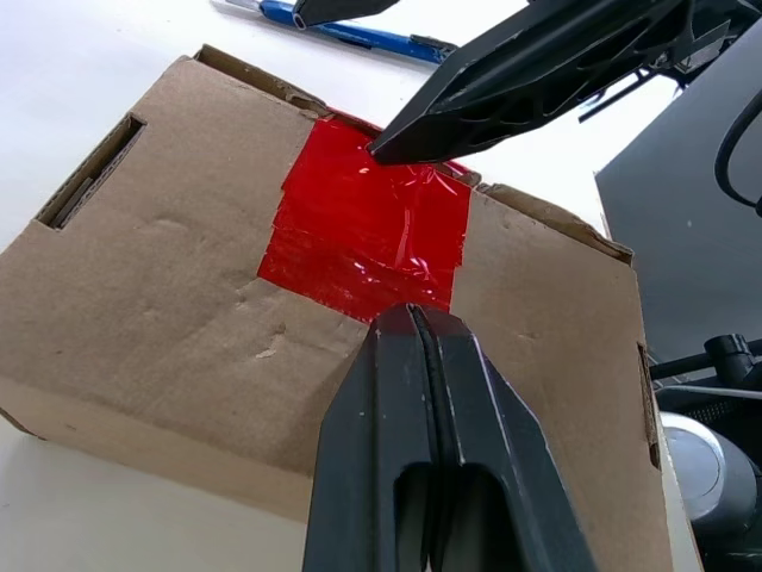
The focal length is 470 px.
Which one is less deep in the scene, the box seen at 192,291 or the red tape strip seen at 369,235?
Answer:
The box
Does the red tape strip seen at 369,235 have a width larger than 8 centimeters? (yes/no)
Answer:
No
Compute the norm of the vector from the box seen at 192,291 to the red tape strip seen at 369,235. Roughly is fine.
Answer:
About 2 inches
